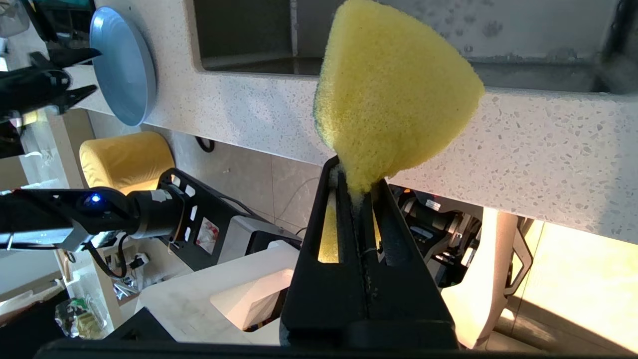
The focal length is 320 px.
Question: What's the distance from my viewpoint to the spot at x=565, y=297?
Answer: 107.1 cm from the camera.

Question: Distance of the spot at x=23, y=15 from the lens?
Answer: That's 82.9 cm.

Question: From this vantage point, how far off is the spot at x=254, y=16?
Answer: The spot at x=254, y=16 sits about 52.1 cm away.

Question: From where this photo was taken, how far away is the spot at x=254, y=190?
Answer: About 189.7 cm from the camera.

